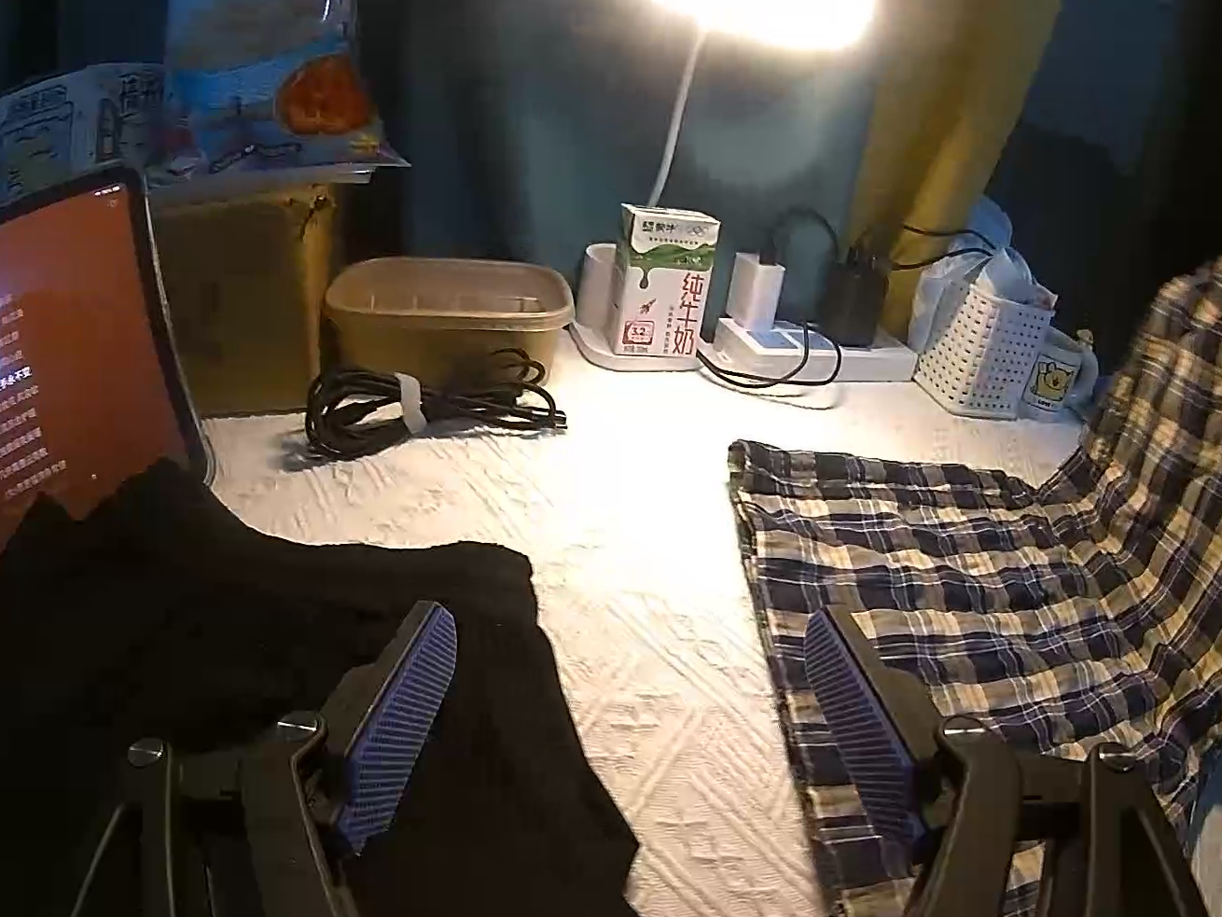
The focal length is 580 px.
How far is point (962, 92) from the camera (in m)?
0.343
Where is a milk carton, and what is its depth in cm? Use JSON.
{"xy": [668, 280], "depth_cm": 39.0}
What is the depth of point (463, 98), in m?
0.339
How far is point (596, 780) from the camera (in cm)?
16.6
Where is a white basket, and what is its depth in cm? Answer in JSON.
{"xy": [980, 351], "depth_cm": 41.4}
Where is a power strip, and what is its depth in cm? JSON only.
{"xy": [866, 362], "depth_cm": 46.5}
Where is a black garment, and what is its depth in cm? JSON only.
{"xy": [261, 669], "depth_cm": 15.3}
